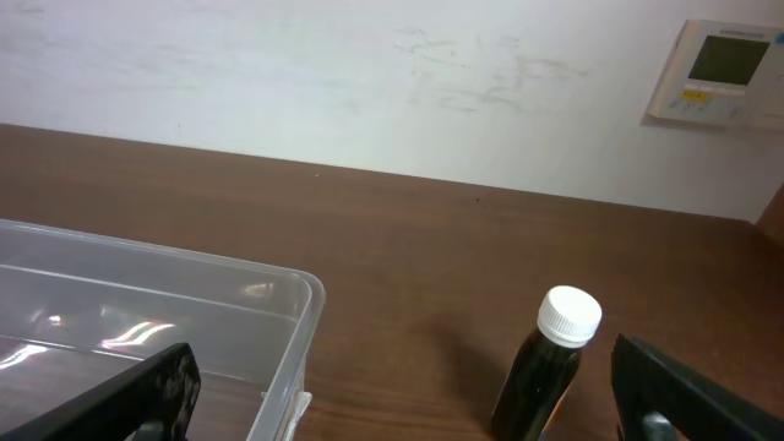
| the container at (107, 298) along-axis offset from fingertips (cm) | 14.3 |
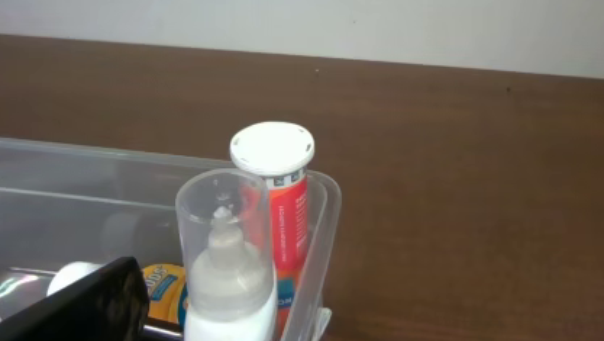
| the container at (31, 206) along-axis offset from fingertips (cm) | 15.3 |
